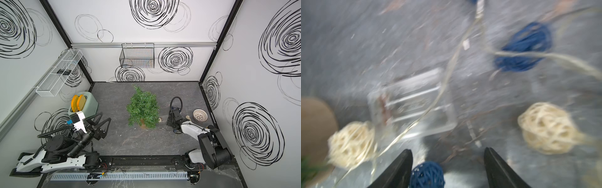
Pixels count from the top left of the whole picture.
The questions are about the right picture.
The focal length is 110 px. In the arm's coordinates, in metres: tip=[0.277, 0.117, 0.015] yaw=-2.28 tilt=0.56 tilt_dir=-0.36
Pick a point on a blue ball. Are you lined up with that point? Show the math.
Blue ball: at (524, 47)
Spot straight below the gripper: (451, 148)
Error right in the image ≈ 0.063 m
Error up in the image ≈ 0.087 m
Image right, in the arm's axes = (cos(yaw), sin(yaw)) = (cos(-2.28), sin(-2.28)) = (-0.651, -0.759)
Image up, in the arm's axes = (-sin(yaw), cos(yaw)) = (0.759, -0.651)
Move = error right * image right + error up * image up = 0.063 * (-0.651, -0.759) + 0.087 * (0.759, -0.651) = (0.025, -0.104) m
Goal = tip + move = (0.277, 0.117) + (0.025, -0.104) = (0.302, 0.013) m
Distance to move = sqrt(0.025^2 + (-0.104)^2) = 0.107 m
Lined up (within 0.02 m)? 0.107 >= 0.02, so no
